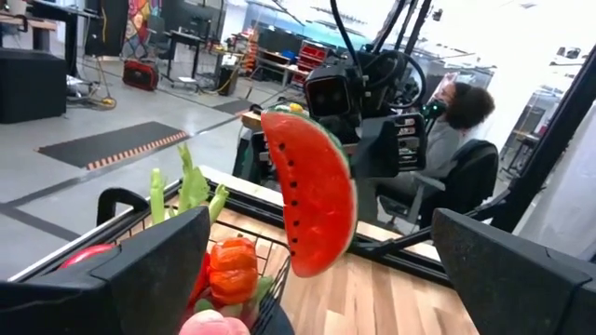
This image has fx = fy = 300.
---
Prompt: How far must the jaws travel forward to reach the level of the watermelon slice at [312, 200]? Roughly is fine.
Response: 14 centimeters

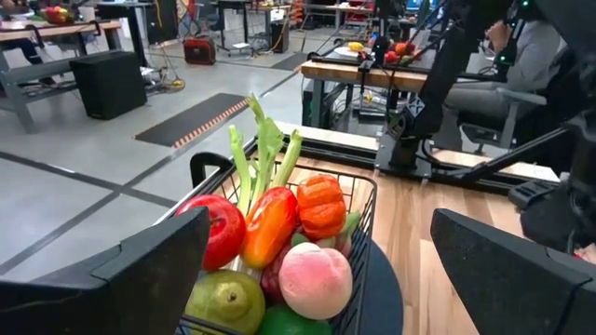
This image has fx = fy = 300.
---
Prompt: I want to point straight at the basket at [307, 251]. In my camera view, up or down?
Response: down

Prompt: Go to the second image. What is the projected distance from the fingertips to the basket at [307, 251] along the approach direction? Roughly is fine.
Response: 16 centimeters

